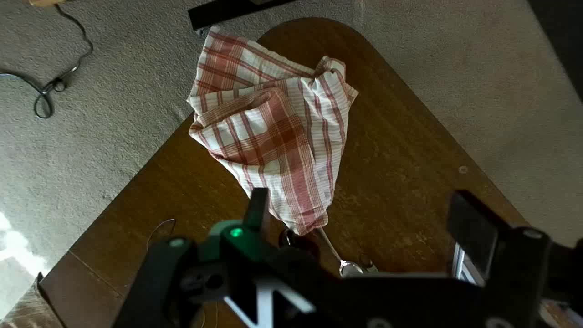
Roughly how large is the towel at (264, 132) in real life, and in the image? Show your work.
True size: about 26.7 cm
Endpoints: (194, 113), (341, 153)
Size in the image = sqrt((341 - 194)^2 + (153 - 113)^2) = 152 px
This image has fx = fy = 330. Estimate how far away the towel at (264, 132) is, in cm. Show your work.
Distance from the camera = focal length * true size / size in the image = 330 * 26.7 / 152 = 58.0 cm
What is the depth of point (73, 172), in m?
1.581
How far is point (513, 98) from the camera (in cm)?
124.4
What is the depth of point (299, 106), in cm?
56.1
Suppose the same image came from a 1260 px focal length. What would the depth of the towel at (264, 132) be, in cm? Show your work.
Distance from the camera = focal length * true size / size in the image = 1260 * 26.7 / 152 = 221.3 cm
